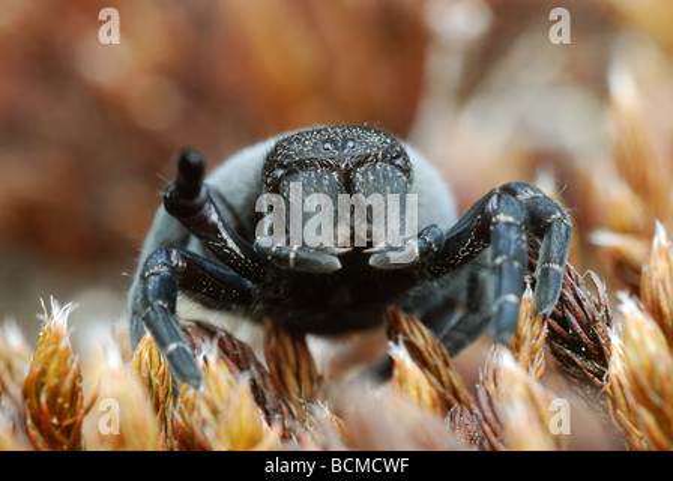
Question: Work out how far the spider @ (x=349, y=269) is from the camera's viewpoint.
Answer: Somewhere near 1.5 inches.

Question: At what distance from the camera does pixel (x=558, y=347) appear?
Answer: 1.4 inches from the camera.

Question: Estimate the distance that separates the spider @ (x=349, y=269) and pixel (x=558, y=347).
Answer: Just about 0.3 inches.

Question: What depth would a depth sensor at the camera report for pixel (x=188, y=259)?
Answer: It's roughly 1.4 inches from the lens.

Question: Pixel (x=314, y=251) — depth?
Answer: I'd say 1.4 inches.

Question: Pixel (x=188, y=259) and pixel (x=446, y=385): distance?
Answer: Roughly 0.4 inches.

